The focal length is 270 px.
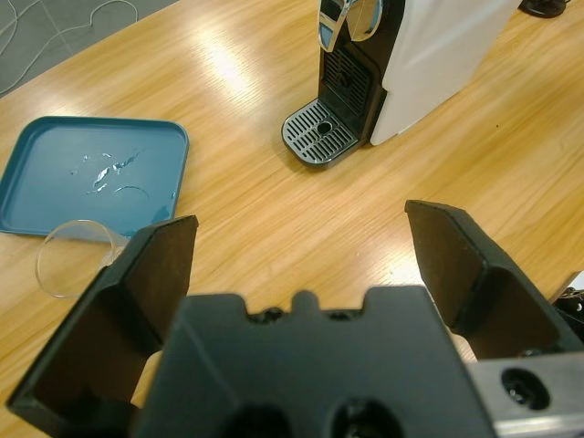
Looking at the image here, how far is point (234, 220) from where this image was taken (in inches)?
13.22

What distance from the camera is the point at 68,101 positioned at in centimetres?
38.9

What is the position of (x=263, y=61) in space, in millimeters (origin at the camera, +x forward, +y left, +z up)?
(408, 52, 264)

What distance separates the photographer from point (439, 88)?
0.328m

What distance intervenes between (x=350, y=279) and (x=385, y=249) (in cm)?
5.6

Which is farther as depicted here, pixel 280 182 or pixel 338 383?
pixel 280 182

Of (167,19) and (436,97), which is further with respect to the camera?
(167,19)

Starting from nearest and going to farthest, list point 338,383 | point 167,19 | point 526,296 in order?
point 338,383 < point 526,296 < point 167,19

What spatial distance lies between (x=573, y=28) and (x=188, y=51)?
64.8cm

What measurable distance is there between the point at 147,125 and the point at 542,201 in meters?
0.529

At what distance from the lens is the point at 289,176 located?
1.158ft

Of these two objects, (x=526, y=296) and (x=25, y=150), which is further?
(x=25, y=150)

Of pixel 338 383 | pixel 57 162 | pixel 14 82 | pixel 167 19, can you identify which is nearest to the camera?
pixel 338 383

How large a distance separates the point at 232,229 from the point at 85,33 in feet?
6.320

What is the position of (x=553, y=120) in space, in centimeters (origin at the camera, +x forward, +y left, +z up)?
(37.5, -36.3, 16.5)

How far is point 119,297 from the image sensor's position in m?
0.073

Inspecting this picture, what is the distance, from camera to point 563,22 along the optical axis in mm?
436

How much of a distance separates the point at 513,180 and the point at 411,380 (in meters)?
0.414

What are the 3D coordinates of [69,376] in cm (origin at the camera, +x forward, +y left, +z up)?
(5.8, 5.0, -3.1)

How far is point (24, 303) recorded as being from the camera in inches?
12.10

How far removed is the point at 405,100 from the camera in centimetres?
29.7

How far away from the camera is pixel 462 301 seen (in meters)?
0.081

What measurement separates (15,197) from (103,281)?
423 mm
